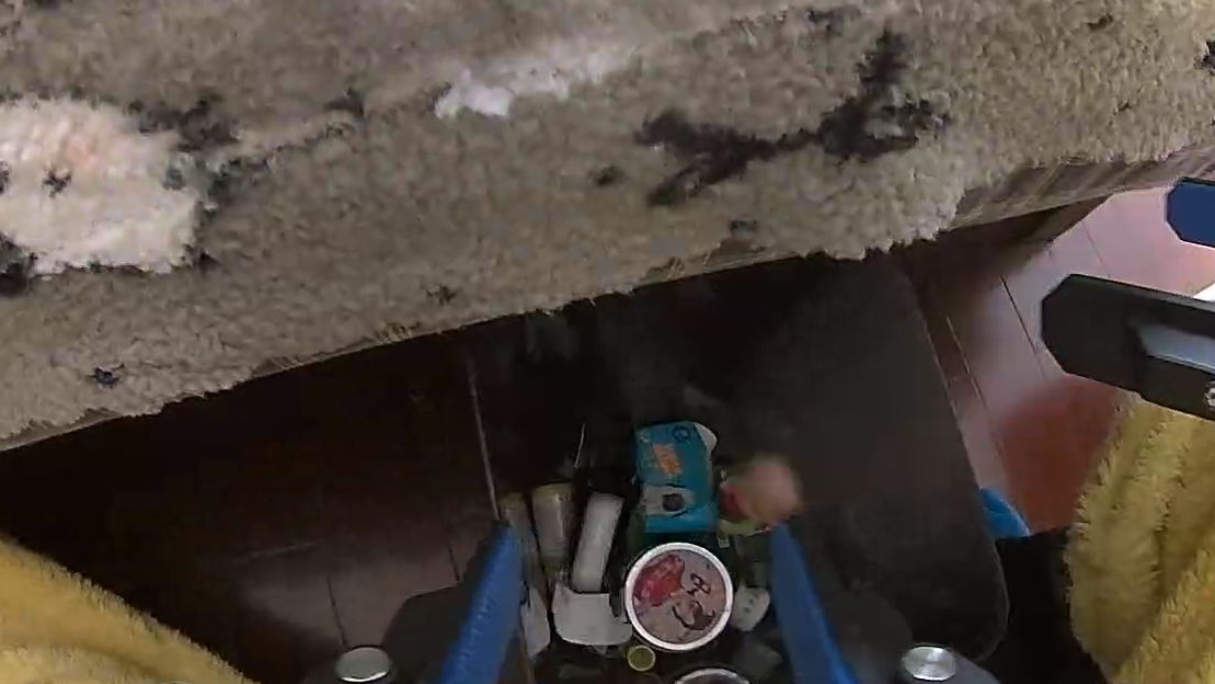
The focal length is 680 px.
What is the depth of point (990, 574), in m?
0.248
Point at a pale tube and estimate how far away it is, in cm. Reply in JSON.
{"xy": [598, 538], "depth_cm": 39.0}
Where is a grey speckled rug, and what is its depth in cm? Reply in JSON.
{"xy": [486, 23], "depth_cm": 10.7}
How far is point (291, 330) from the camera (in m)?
0.164
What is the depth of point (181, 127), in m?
0.096
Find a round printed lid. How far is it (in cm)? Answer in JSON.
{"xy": [678, 595], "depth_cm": 38.6}
